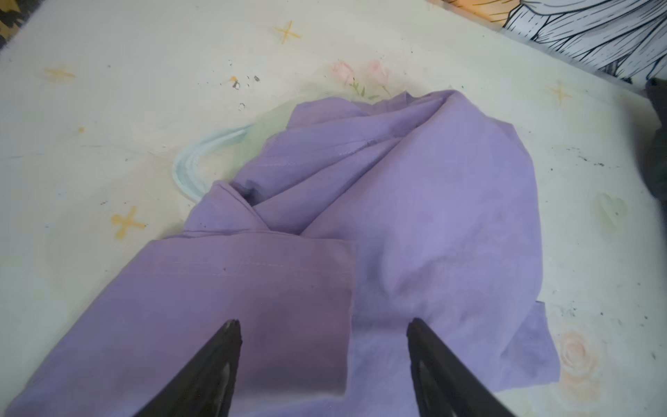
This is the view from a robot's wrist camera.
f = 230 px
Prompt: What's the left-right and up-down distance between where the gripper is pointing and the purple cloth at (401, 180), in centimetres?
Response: right by 5.0cm; up by 3.2cm

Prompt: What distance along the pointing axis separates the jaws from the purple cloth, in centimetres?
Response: 7.6cm

